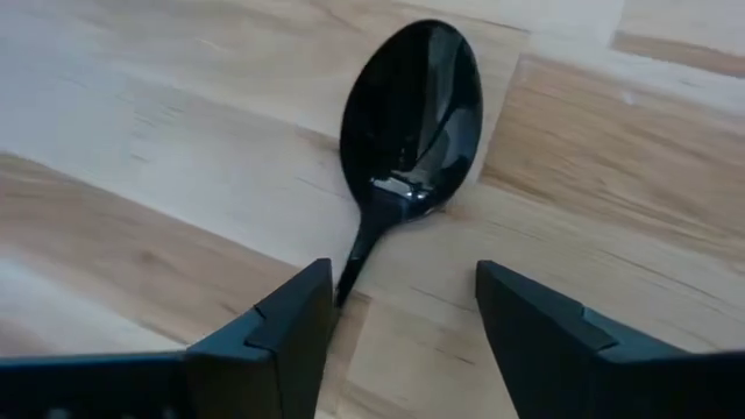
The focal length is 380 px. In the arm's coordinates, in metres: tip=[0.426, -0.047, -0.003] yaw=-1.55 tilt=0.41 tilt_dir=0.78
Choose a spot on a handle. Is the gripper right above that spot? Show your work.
Handle: at (352, 262)
Going straight down, the gripper lands at: (419, 271)
Offset right in the picture: about -0.020 m
Offset up in the picture: about 0.002 m
Picture right, in the arm's axes = (cos(yaw), sin(yaw)) = (cos(-1.55), sin(-1.55)) = (0.021, -1.000)
Picture up, in the arm's axes = (-sin(yaw), cos(yaw)) = (1.000, 0.021)
Move = offset right * picture right + offset up * picture up = -0.020 * (0.021, -1.000) + 0.002 * (1.000, 0.021) = (0.002, 0.020) m
New position = tip + move = (0.426, -0.047) + (0.002, 0.020) = (0.428, -0.027) m
Length of the move = sqrt(0.002^2 + 0.020^2) = 0.02010 m
Lined up (within 0.02 m)? 0.02010 >= 0.02, so no
